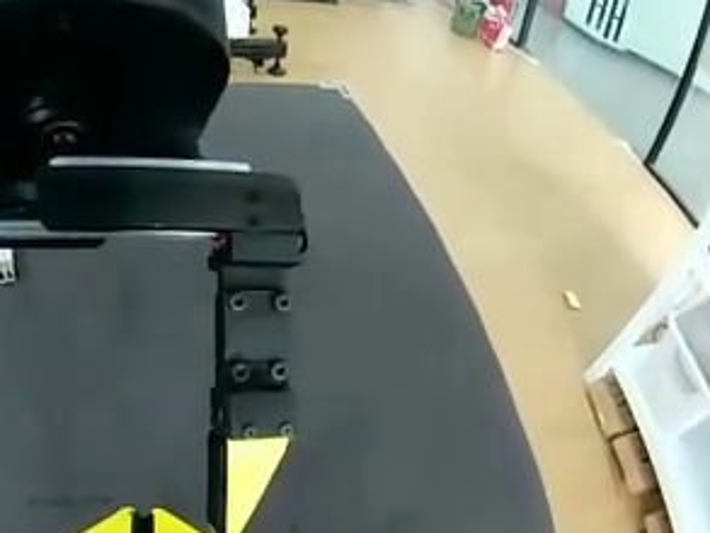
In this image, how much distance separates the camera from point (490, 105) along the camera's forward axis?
270.8 cm

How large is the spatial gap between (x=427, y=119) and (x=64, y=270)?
221.0 centimetres

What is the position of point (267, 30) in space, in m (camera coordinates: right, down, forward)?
(-0.406, -1.392, 2.775)

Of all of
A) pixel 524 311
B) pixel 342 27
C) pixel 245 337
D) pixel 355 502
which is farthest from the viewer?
pixel 342 27

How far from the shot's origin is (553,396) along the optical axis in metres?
1.41

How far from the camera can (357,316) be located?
1.250 ft

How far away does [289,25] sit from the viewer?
2911 mm

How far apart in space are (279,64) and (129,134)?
254.0 cm

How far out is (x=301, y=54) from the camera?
2.60m

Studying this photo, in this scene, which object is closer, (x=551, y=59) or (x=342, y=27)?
(x=342, y=27)

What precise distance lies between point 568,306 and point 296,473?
163.0 centimetres

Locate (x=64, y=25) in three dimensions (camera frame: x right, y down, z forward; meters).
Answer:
(-0.044, -0.043, 0.069)

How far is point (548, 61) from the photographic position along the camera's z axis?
3.81m

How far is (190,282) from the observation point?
0.36 meters

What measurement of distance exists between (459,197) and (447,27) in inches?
91.24

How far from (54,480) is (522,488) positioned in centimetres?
30.2

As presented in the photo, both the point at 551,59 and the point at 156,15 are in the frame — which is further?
the point at 551,59

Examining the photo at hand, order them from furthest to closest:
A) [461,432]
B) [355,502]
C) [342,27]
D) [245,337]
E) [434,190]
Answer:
[342,27], [434,190], [461,432], [355,502], [245,337]

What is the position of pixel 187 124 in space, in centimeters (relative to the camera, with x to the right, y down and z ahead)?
(-3.8, -3.5, 11.5)

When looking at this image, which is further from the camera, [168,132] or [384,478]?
[384,478]

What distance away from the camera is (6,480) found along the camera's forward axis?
0.723ft

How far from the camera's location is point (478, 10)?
3.54m

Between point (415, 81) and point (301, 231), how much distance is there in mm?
2728
